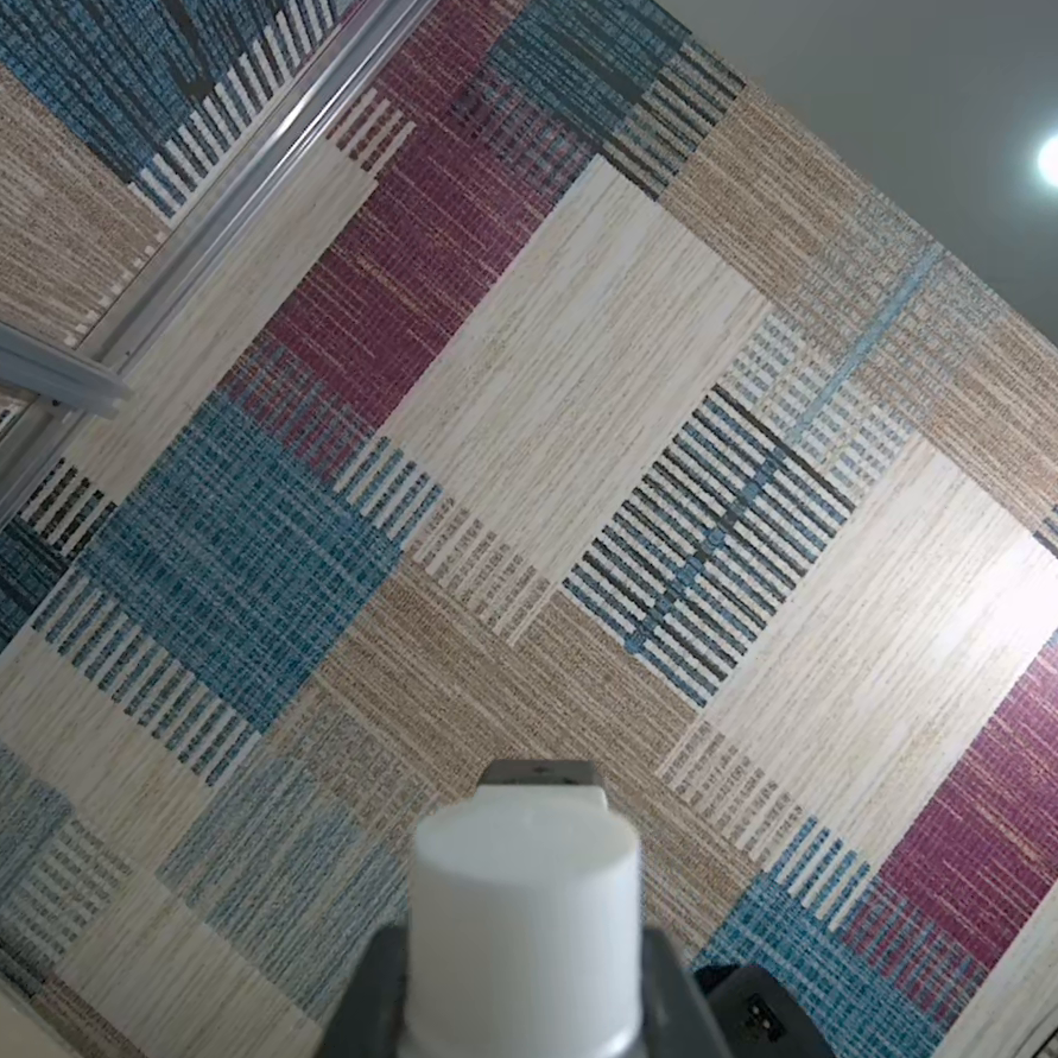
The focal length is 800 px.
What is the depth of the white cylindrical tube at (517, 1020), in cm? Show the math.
Real size ~ 2.1 cm
Endpoints: (404, 1020), (640, 1020)
Size in pixels = 640 - 404 = 236 px
Distance = focal length * real size / size in pixels = 800 * 2.1 / 236 = 7.1 cm
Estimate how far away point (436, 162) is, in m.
0.704
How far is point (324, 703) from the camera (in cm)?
68.6
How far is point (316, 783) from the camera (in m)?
0.684
